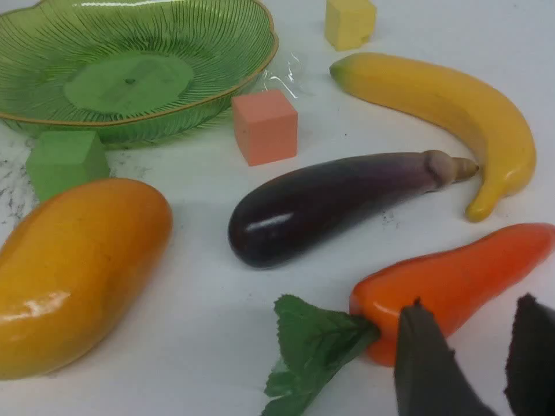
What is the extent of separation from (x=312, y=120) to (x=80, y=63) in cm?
22.1

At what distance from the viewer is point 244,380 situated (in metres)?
0.24

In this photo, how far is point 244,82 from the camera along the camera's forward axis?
370mm

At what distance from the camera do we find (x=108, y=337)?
0.849ft

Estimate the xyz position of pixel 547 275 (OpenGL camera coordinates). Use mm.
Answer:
(144, -36, -283)

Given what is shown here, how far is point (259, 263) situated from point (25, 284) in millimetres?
111

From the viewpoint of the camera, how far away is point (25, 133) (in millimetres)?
363

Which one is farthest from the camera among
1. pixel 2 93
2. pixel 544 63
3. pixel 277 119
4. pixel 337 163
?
pixel 544 63

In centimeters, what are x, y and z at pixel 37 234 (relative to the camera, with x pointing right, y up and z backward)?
(-10.7, -1.2, -23.4)

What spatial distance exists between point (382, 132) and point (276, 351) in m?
0.20

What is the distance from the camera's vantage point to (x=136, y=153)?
36.9 centimetres

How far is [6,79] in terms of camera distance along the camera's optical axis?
416 mm

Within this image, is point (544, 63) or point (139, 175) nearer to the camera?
point (139, 175)

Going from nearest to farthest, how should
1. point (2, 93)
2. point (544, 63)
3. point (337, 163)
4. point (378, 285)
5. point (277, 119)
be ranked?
point (378, 285), point (337, 163), point (277, 119), point (2, 93), point (544, 63)

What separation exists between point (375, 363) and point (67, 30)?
0.40 meters

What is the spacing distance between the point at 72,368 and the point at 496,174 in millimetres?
253

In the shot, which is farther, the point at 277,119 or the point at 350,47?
the point at 350,47

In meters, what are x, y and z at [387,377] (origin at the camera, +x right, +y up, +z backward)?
(0.050, -0.077, -0.237)

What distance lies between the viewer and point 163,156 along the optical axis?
36.7 centimetres

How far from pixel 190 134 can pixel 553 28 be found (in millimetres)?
364

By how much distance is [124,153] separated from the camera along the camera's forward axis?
0.37 m

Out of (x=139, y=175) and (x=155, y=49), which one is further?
(x=155, y=49)

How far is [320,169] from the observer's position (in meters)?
0.29
